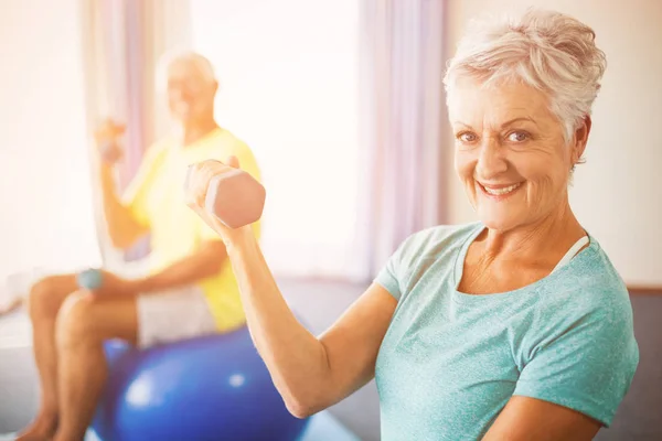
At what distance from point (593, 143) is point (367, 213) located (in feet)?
2.26

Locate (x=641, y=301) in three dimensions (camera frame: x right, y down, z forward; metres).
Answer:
(0.58, 0.15, 1.10)

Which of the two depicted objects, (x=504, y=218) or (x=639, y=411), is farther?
(x=639, y=411)

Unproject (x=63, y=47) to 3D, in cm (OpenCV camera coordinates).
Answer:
(-76, -49, 167)

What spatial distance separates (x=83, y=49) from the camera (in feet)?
5.34

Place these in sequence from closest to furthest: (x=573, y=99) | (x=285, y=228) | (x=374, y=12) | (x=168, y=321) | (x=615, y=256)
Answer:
(x=573, y=99) < (x=615, y=256) < (x=168, y=321) < (x=374, y=12) < (x=285, y=228)

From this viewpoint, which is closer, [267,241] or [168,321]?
[168,321]

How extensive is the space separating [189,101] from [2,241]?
0.63 m

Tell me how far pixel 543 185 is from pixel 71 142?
51.8 inches

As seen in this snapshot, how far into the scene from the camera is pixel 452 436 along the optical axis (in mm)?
771

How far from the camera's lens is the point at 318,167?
82.5 inches

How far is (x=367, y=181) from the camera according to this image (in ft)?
5.51

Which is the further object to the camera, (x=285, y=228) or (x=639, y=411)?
(x=285, y=228)

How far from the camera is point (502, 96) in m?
0.75

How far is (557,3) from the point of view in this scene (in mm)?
1103

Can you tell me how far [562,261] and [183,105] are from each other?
3.11ft

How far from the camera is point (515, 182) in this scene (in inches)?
30.7

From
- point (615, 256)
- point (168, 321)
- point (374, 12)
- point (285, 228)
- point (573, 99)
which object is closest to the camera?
point (573, 99)

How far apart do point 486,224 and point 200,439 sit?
822mm

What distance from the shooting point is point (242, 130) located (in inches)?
83.4

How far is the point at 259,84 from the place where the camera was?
81.5 inches

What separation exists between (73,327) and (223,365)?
0.36 meters

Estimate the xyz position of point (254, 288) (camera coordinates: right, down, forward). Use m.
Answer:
(-0.10, 0.09, 0.80)
